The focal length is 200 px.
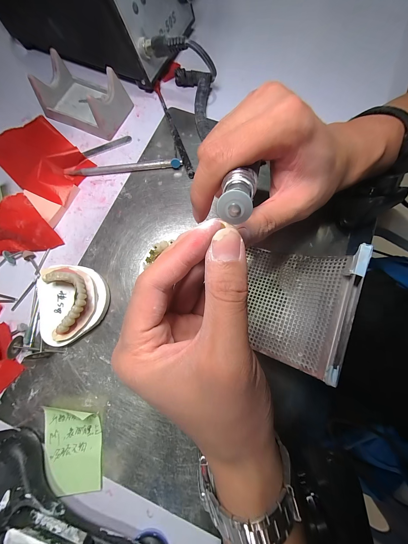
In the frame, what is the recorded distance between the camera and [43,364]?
19.9cm

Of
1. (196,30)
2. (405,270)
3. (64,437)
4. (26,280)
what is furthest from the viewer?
(405,270)

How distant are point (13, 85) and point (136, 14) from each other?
21.2 cm

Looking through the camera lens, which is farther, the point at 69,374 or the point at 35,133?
the point at 35,133

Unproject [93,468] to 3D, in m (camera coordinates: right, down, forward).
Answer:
(-0.096, 0.172, 0.178)

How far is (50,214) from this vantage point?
9.02 inches

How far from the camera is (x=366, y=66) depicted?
77.8 cm

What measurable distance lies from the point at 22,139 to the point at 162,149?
0.180 metres

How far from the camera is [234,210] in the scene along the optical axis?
0.093 metres

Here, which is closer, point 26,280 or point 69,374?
point 69,374

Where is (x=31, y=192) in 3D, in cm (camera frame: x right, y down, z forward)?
(-20.0, -9.2, 23.5)

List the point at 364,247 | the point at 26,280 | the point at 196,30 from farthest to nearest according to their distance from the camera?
1. the point at 196,30
2. the point at 26,280
3. the point at 364,247

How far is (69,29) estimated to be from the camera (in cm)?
24.9

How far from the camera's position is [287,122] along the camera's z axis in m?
0.102

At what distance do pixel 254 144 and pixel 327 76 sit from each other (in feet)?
3.454

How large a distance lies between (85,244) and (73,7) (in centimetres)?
26.3

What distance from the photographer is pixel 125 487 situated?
0.576 ft

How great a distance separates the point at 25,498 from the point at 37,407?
6.2cm

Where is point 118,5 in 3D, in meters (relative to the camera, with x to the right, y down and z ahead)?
(-0.088, -0.273, 0.209)

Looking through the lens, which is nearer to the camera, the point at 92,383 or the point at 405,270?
the point at 92,383

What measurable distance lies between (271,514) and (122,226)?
0.250m

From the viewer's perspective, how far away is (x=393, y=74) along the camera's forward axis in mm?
805

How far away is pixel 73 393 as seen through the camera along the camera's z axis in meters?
0.193
